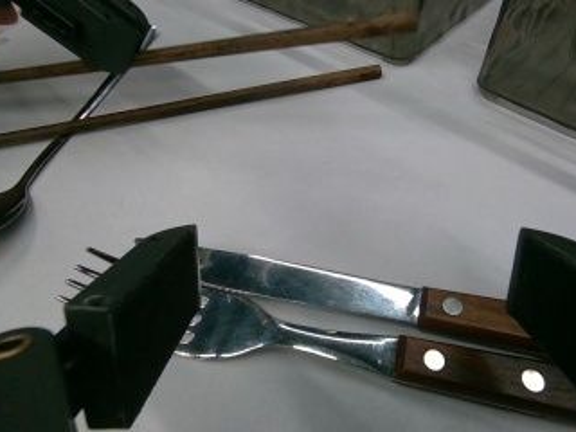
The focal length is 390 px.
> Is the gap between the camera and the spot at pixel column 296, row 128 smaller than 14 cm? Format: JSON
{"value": false}
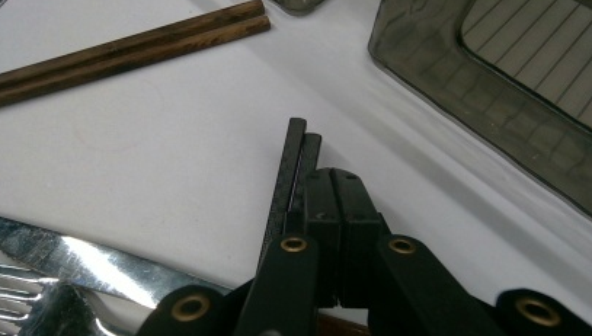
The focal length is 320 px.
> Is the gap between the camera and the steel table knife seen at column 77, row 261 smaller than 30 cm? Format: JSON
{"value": true}
